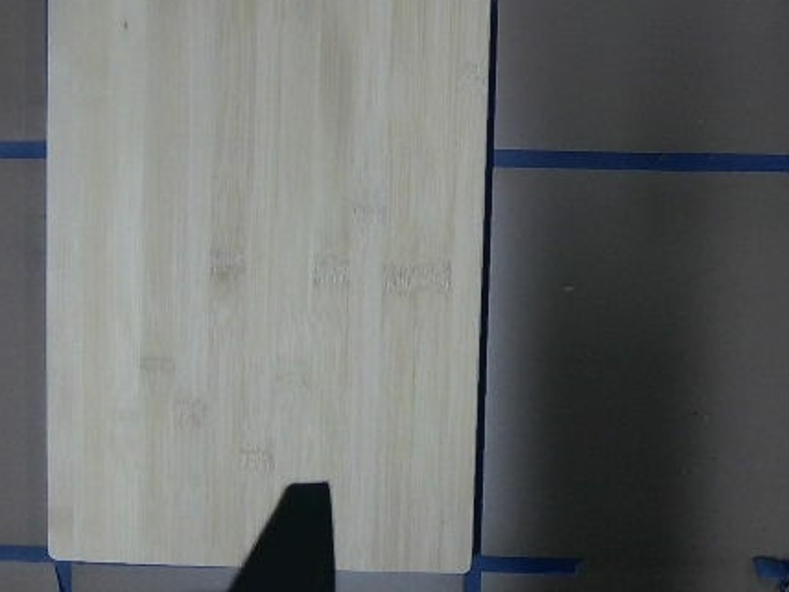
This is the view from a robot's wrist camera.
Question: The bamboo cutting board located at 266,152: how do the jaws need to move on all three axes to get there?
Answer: Go 0.152 m to the left, 0.047 m up and 0.311 m forward.

